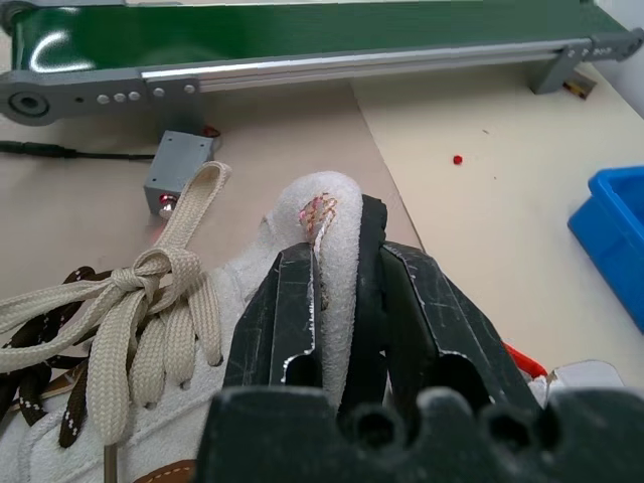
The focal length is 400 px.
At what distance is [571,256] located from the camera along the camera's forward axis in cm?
35.5

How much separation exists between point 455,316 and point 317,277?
28 millimetres

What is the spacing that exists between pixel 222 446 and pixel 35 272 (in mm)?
279

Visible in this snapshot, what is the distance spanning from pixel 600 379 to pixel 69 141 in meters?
0.448

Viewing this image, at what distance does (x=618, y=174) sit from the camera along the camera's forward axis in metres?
0.337

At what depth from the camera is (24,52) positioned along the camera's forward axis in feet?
0.910

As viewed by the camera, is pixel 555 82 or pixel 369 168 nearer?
pixel 369 168

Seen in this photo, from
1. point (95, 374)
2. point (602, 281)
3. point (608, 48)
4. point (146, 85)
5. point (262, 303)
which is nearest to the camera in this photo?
point (262, 303)

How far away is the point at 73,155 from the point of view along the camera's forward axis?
31.9 centimetres

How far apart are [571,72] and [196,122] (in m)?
0.442

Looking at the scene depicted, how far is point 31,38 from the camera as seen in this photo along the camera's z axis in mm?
287

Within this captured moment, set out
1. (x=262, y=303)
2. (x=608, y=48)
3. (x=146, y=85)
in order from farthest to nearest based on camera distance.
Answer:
(x=608, y=48) > (x=146, y=85) > (x=262, y=303)

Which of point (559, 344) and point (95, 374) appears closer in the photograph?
point (95, 374)

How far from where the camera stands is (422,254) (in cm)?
9.0

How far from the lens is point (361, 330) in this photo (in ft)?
0.278

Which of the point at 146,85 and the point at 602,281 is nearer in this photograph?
the point at 146,85

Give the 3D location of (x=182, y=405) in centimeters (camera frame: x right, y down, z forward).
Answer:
(-3.6, 4.4, 10.6)

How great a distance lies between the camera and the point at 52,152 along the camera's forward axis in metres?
0.314

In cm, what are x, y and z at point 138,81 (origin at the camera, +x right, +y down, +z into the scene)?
(-12.9, -11.7, 28.7)

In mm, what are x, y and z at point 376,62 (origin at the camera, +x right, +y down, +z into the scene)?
(55, -163, 361)

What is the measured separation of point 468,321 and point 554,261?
0.337 m

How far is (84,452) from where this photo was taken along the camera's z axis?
104 mm

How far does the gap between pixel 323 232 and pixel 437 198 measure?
0.971 feet
